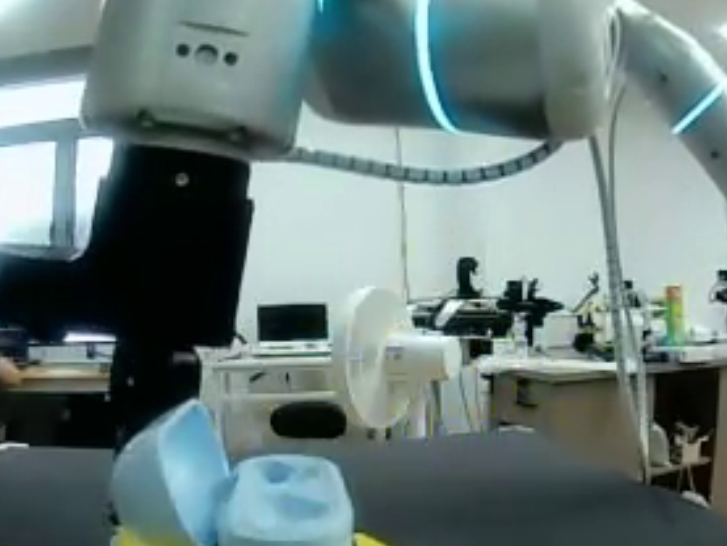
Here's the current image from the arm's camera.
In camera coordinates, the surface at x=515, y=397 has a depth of 1.62 meters.
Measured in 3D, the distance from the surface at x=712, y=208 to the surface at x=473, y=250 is 1.77 meters.
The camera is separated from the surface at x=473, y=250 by 2.90 meters.
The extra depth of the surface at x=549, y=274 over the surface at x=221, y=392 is 0.57 meters.
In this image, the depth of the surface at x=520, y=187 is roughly 2.97 meters.
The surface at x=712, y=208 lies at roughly 3.10 meters from the camera.
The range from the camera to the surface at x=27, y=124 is 2.72 meters.
